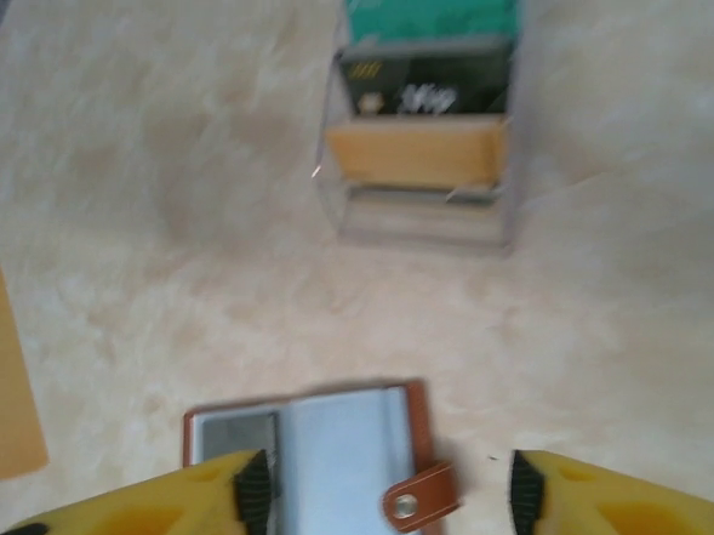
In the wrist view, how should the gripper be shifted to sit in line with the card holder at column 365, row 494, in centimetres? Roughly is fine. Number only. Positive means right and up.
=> (-1, -13)
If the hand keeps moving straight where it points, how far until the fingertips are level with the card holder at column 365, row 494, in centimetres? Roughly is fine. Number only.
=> 11
